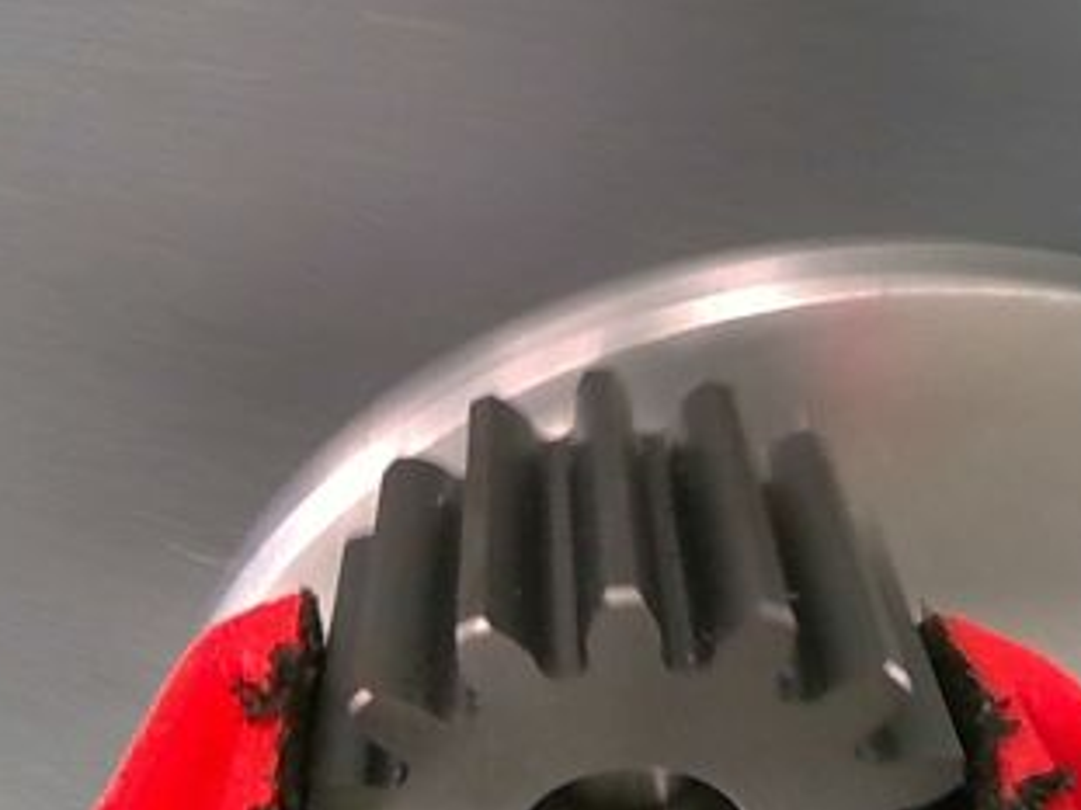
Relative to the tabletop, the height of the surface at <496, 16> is zero centimetres.
